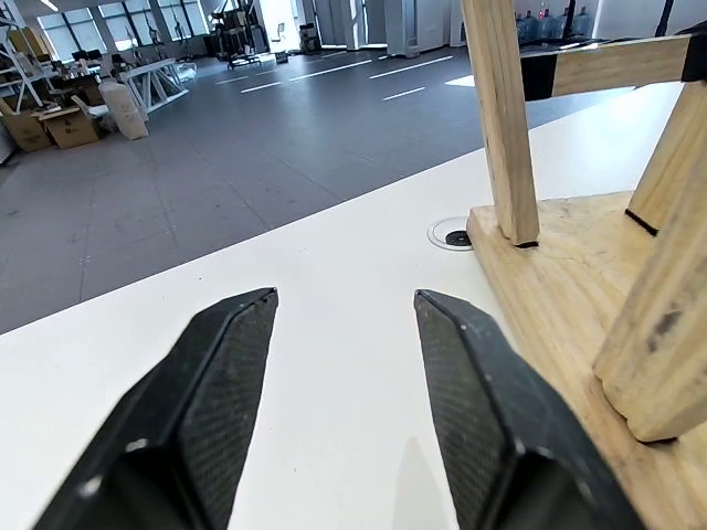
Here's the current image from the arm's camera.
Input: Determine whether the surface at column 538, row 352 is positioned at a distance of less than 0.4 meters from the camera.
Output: Yes.
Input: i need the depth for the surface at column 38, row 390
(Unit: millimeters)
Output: Somewhere near 233 millimeters.
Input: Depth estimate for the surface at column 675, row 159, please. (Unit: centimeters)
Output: I'd say 22.0 centimeters.
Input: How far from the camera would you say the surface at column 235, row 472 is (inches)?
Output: It's about 2.8 inches away.
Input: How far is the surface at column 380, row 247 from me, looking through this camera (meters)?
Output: The camera is 0.310 meters from the surface at column 380, row 247.
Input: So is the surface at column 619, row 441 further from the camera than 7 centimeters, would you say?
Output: Yes.
